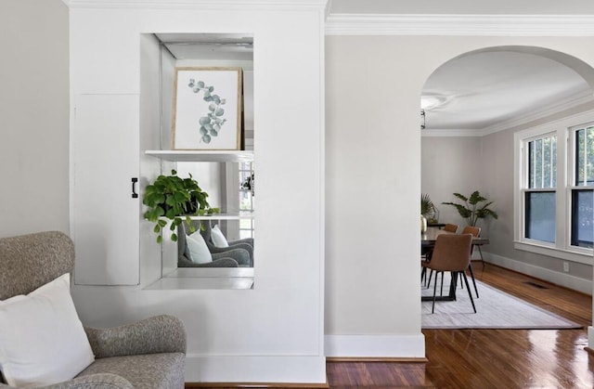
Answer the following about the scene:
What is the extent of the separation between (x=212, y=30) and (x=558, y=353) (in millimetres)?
3411

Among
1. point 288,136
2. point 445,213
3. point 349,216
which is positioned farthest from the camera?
point 445,213

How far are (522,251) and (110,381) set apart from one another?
631 centimetres

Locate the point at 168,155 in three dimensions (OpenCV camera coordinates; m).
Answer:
(-0.86, -0.26, 2.59)

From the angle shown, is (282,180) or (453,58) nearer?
(282,180)

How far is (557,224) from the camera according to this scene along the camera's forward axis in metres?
5.25

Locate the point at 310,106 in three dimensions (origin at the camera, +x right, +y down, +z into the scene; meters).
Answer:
(0.08, -0.55, 2.39)

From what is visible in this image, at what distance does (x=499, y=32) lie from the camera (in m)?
2.80

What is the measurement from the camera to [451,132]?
23.8ft

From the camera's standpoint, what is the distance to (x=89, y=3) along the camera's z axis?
7.81 ft

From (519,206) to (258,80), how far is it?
5410 mm

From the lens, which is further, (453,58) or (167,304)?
(453,58)

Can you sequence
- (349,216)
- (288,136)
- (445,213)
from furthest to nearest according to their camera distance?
(445,213) > (349,216) > (288,136)

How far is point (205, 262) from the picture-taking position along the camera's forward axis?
272 cm

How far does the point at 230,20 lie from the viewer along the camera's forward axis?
7.91 ft

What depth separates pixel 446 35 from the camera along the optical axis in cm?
281

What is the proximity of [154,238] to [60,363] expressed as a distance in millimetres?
1232

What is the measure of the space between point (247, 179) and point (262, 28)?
3.21 ft

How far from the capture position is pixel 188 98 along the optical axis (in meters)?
2.54

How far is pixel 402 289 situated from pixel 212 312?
53.9 inches

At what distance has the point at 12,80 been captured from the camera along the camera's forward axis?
1.89 metres

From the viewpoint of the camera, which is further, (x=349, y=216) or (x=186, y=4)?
(x=349, y=216)

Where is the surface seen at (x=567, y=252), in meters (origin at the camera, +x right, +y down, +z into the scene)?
(3.54, 0.75, 5.03)
